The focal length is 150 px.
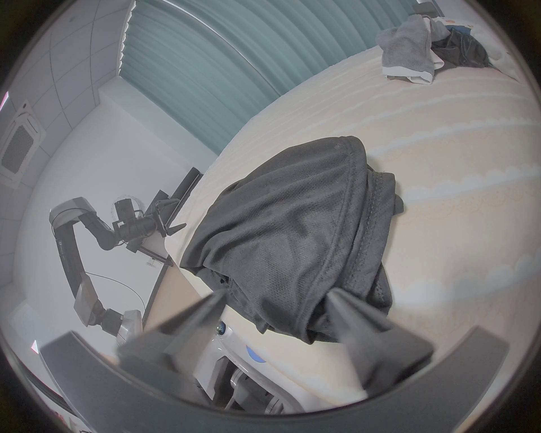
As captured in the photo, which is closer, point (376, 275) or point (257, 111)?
point (376, 275)

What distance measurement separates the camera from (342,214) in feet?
0.332

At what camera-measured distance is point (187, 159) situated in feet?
7.029

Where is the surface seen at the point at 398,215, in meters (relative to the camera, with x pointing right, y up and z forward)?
(0.101, 0.001, 0.093)

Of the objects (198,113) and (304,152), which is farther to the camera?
(198,113)

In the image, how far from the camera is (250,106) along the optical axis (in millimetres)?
1526

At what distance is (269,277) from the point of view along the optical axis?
0.111 metres

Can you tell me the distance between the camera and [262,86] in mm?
1255

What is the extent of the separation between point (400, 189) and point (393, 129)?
0.325ft

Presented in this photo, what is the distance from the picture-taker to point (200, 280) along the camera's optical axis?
25.1 cm

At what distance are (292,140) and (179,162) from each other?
2.463 m

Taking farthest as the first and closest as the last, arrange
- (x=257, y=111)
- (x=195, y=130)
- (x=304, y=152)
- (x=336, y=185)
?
(x=195, y=130) > (x=257, y=111) > (x=304, y=152) > (x=336, y=185)

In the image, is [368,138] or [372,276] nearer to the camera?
[372,276]

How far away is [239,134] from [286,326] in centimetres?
129.5

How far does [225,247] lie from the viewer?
0.161m

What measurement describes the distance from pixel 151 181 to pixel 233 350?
8.254 ft

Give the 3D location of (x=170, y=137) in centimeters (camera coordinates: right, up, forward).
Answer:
(-161.8, 129.2, 191.7)

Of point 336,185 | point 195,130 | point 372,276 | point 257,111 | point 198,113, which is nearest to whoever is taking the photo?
point 372,276

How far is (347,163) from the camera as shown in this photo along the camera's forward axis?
0.393 feet

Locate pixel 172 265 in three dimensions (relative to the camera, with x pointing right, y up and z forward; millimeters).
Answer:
(-1562, -767, 1996)

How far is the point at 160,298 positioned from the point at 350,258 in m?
2.561

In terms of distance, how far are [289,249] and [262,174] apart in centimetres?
10.5

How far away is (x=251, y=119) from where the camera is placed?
4.282 ft
